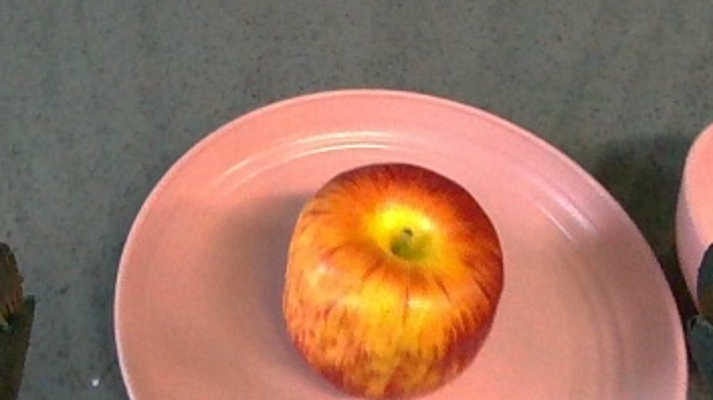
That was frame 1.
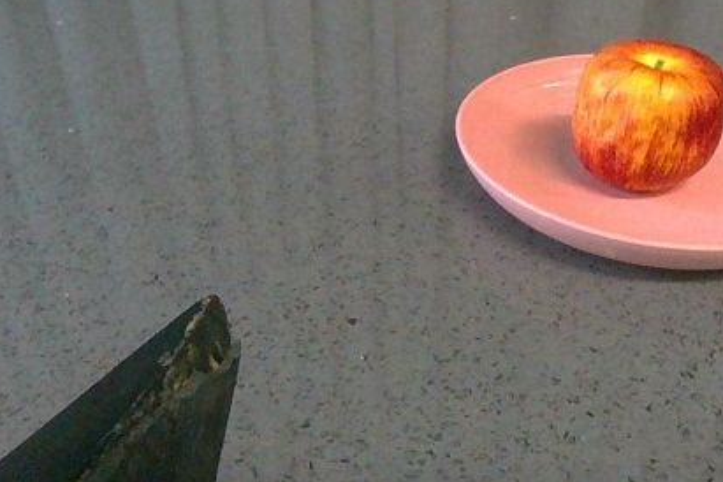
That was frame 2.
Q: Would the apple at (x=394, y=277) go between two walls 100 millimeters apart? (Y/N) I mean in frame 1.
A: Y
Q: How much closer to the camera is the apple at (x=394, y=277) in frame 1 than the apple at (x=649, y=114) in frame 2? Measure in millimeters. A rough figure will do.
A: 69 millimeters
